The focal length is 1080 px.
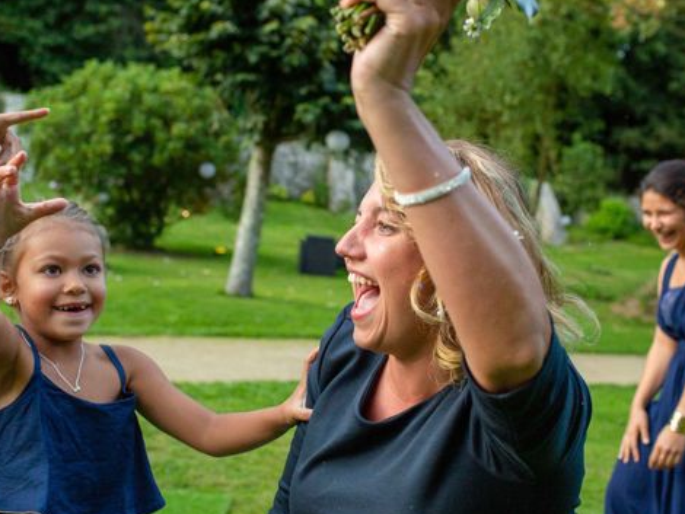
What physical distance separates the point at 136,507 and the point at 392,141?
1.83 meters

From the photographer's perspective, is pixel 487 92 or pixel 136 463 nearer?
pixel 136 463

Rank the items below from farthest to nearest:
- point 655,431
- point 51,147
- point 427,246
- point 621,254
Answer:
point 621,254 → point 51,147 → point 655,431 → point 427,246

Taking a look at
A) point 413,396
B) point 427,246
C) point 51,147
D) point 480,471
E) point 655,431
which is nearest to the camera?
point 427,246

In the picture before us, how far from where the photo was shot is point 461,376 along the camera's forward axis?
84.2 inches

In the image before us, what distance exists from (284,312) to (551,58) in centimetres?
816

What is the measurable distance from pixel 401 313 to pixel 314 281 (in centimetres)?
1508

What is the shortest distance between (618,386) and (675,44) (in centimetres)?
2742

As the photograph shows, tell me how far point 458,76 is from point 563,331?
62.7 ft

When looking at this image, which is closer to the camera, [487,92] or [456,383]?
[456,383]

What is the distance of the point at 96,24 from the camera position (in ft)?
117

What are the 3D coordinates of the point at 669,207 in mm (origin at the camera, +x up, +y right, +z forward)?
(231, 1524, 4966)

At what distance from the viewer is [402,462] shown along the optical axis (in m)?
2.12

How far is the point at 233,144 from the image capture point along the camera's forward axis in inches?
751

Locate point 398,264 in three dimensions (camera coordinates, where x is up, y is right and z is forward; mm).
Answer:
(-15, 114, 2173)

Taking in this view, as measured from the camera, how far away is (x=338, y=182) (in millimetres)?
29217

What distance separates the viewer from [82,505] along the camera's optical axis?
9.35 feet

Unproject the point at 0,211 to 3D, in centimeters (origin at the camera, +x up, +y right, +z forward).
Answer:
(10, -78, 249)

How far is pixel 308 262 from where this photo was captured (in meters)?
18.4

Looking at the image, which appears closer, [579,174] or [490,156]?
[490,156]

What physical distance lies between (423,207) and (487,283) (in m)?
0.14

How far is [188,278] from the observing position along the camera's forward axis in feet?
52.3

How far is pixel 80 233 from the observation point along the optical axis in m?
3.03
